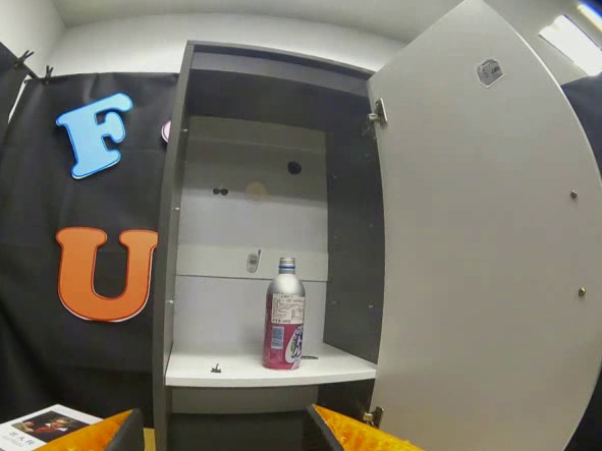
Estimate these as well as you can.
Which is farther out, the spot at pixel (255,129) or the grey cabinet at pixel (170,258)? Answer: The spot at pixel (255,129).
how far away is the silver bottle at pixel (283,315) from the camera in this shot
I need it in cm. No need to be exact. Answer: 47 cm.
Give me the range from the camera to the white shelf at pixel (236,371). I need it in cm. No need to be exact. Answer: 42 cm.
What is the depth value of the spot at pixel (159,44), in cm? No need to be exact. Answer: 108 cm.
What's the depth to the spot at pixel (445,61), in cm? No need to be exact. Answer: 39 cm.
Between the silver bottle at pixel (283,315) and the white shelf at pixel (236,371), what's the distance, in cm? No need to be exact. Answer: 12 cm.
